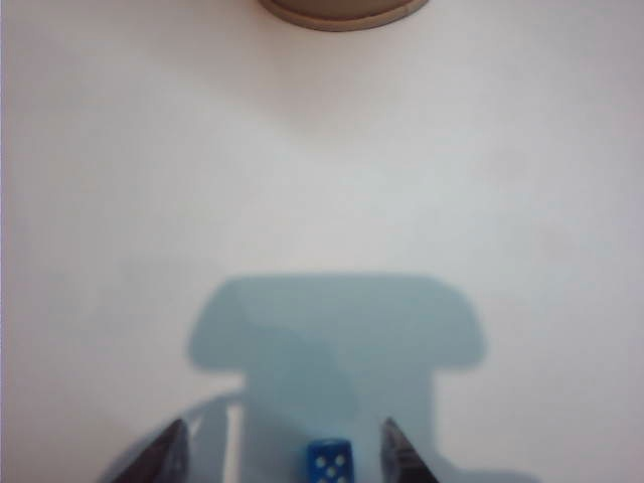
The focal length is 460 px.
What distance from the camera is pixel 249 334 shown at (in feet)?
0.44

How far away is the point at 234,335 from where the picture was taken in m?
0.13

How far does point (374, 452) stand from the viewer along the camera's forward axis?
12.6 centimetres

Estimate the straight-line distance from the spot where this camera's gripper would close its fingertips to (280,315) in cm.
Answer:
4.2

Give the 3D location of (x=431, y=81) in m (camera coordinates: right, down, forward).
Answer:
(0.035, -0.053, 0.154)

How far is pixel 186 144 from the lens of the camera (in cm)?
14.8

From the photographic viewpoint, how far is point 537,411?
0.13 m

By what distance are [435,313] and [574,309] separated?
1.61 inches

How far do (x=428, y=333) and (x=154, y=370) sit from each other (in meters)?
0.08

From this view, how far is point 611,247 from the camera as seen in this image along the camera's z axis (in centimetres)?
14.0

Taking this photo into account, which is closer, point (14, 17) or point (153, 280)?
point (153, 280)

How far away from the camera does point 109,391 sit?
12.9 cm

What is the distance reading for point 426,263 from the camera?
13.9cm

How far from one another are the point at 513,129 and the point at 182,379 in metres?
0.13

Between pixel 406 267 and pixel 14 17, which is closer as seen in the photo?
pixel 406 267

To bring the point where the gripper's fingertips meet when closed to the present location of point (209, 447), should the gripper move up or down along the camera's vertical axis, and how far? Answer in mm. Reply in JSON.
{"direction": "down", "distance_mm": 20}

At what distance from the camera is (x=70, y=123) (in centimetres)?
15.0

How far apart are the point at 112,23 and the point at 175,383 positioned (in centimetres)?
12.3

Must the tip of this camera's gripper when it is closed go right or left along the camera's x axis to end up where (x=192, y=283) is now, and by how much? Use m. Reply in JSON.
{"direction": "left", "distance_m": 0.031}

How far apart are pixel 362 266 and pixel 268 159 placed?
0.05 m

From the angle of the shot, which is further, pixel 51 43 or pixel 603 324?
pixel 51 43

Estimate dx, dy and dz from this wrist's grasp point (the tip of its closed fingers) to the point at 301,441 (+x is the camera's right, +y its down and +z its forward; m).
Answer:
(0.002, 0.018, 0.031)

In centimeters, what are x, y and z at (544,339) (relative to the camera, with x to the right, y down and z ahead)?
(6.3, 2.9, 13.3)

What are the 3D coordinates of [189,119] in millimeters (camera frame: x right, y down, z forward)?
(-45, -40, 150)

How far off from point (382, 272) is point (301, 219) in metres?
0.03
